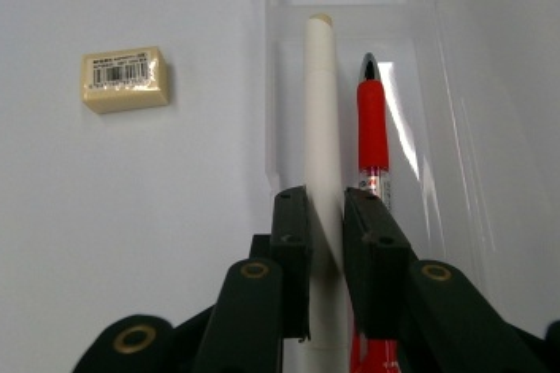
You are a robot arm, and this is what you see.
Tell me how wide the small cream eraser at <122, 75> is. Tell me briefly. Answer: Maybe 24 millimeters.
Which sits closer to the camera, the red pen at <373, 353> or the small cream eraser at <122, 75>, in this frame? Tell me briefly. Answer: It's the red pen.
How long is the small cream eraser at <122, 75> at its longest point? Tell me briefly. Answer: Roughly 34 millimeters at its longest.
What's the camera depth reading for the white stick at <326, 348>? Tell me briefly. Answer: 81 millimeters.
